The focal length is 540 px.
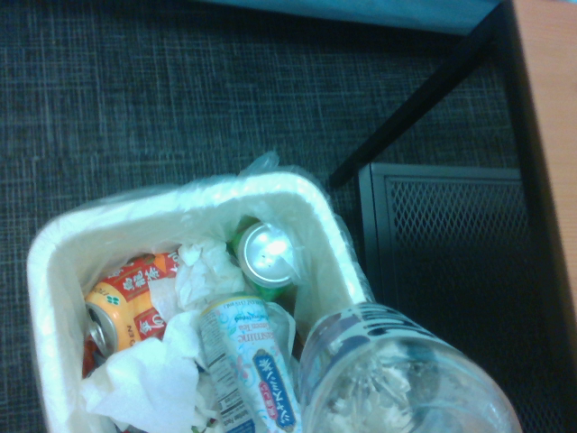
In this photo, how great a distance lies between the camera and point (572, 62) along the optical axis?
41.4 cm

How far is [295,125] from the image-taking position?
81.7cm

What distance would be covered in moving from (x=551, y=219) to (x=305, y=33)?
1.912 ft

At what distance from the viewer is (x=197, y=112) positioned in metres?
0.783

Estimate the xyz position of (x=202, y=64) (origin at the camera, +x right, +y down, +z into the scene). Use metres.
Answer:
(-0.125, -0.224, 0.801)

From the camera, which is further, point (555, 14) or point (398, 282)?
point (398, 282)

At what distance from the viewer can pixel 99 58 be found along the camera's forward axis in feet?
2.509

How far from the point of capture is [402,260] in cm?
74.9

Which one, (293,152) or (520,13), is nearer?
(520,13)

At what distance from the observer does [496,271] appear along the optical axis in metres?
0.774

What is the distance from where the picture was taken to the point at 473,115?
2.970 feet

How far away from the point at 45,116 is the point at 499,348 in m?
0.686

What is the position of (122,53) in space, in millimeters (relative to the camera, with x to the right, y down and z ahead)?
(-233, -231, 774)

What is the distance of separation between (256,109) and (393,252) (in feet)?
0.945

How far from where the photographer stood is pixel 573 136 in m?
0.396

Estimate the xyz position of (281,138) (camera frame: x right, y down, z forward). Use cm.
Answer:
(-0.9, -11.7, 80.6)

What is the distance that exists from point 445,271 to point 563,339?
1.309 ft

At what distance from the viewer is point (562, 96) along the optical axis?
403 mm

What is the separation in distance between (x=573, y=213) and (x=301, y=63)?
551 mm

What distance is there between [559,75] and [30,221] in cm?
60.5

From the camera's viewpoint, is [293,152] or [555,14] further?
[293,152]
